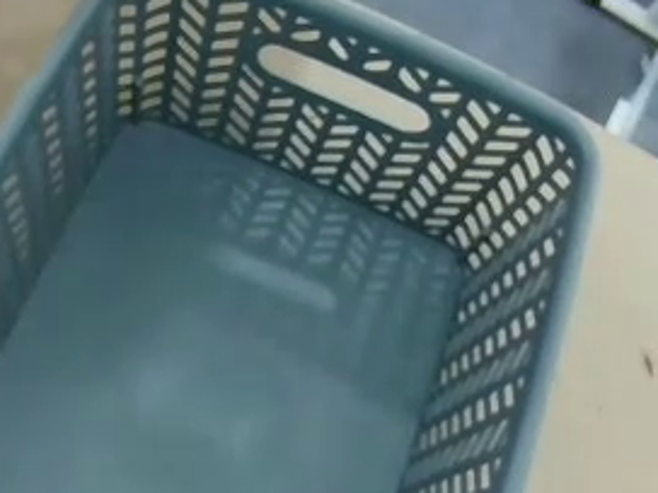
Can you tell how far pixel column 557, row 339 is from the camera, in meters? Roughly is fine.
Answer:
Roughly 0.32 m from the viewpoint.
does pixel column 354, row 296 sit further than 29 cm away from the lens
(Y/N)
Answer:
Y
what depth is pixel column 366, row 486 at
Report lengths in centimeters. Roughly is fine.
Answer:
It's 40 cm away.
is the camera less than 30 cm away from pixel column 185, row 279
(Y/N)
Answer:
N
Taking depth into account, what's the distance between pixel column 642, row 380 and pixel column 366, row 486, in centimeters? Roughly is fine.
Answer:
Somewhere around 17 cm.
